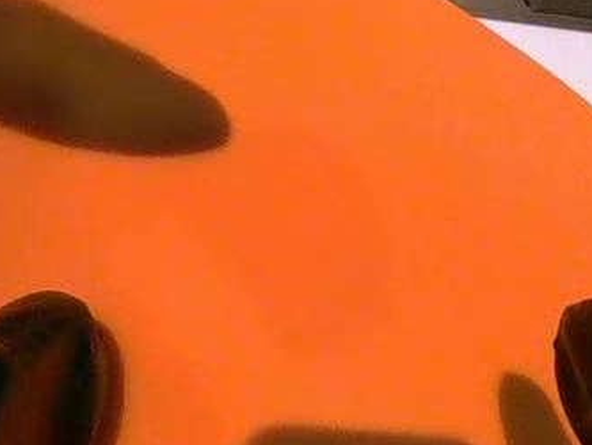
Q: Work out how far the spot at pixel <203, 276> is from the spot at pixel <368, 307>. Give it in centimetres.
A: About 3.0cm.
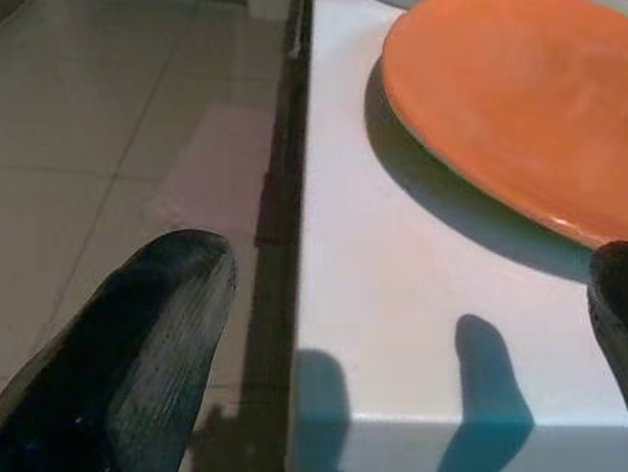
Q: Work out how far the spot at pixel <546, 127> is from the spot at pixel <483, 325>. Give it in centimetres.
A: About 11.6cm.
